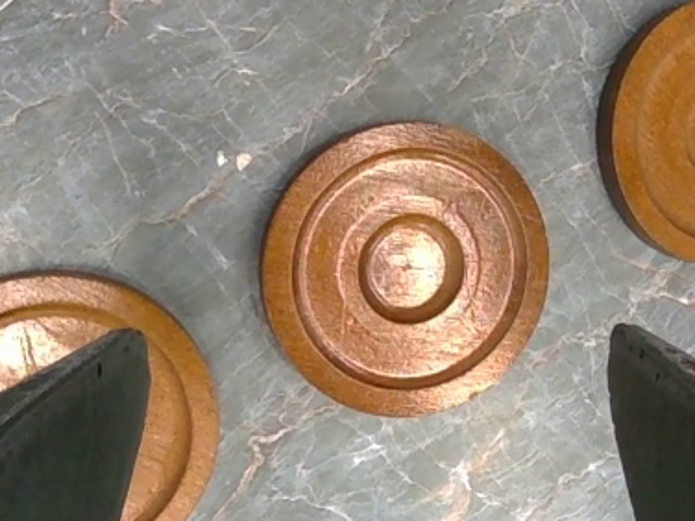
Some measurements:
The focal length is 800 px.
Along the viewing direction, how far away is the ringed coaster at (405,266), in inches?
Roughly 11.7in.
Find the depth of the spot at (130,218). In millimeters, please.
Roughly 279mm.
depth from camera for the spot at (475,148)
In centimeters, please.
Roughly 29.3cm.
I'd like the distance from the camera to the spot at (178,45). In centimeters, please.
Roughly 27.5cm.
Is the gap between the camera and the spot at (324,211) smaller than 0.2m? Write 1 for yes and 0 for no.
0
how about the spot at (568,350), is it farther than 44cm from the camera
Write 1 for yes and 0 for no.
0
